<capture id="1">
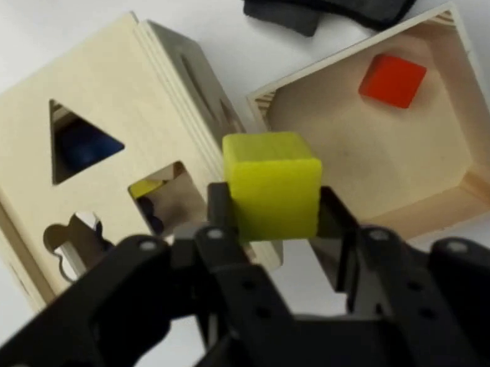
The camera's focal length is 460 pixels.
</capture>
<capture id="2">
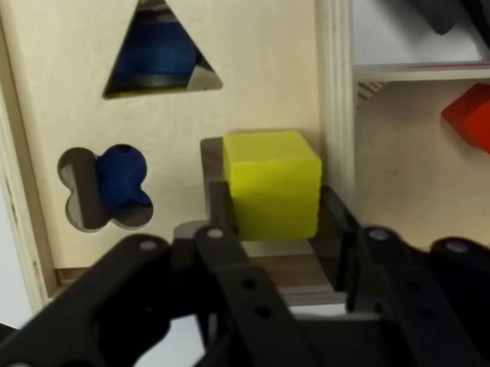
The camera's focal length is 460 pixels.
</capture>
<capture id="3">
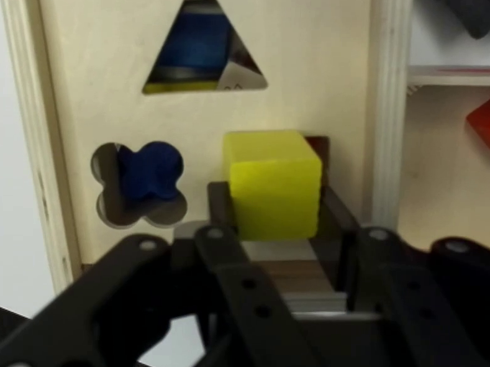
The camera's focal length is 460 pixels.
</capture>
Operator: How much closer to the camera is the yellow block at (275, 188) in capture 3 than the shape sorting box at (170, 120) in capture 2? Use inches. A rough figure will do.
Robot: 1 inch.
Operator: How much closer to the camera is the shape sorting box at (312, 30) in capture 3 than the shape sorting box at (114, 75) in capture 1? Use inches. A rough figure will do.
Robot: 3 inches.
